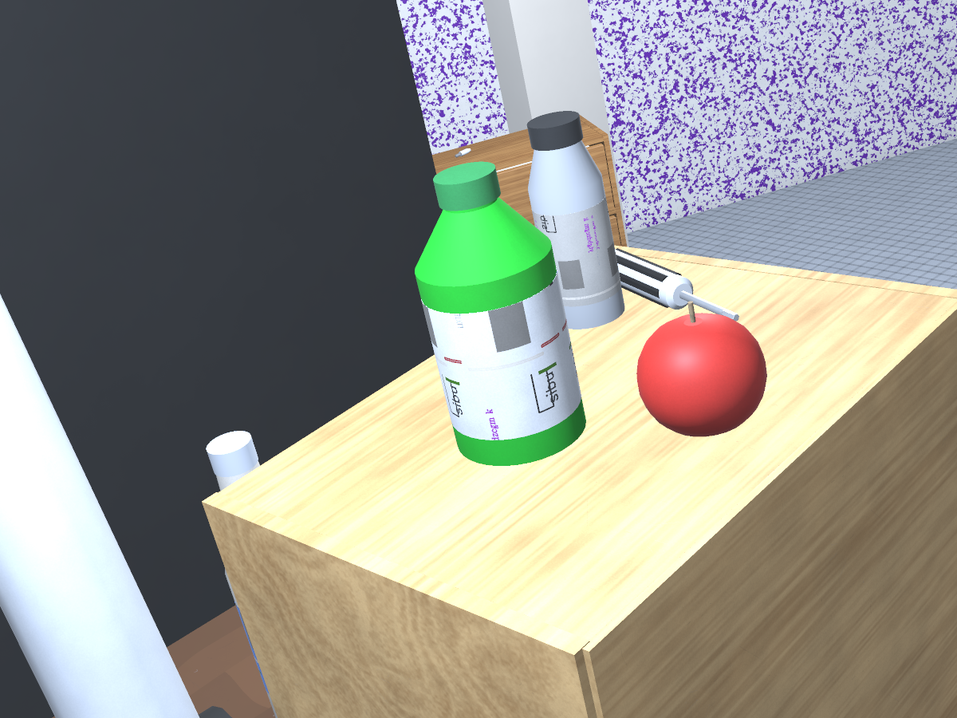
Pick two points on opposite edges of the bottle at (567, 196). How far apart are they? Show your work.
Actual span ≈ 12.6 cm
Edge pixels: (552, 112), (591, 327)
Apparent span = √((591 − 552)² + (327 − 112)²) = 219 px
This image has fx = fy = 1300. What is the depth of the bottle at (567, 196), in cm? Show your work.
Distance = focal length × actual span ÷ apparent span = 1300 × 12.6 ÷ 219 = 74.8 cm
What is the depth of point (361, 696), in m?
0.65
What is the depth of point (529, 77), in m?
2.61
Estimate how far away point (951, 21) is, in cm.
360.8
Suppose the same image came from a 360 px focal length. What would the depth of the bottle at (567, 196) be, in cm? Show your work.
Distance = focal length × actual span ÷ apparent span = 360 × 12.6 ÷ 219 = 20.7 cm
